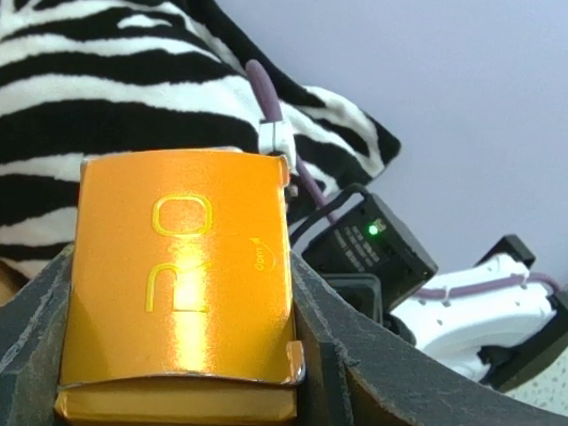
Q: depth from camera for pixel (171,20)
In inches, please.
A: 27.8 in, roughly.
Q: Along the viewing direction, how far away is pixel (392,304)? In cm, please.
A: About 39.3 cm.
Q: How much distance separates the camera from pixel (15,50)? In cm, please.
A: 60.9 cm, roughly.
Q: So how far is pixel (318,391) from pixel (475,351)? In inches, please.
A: My estimate is 18.9 in.
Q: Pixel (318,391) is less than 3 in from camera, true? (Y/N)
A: N.
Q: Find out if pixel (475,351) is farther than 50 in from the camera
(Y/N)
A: N.
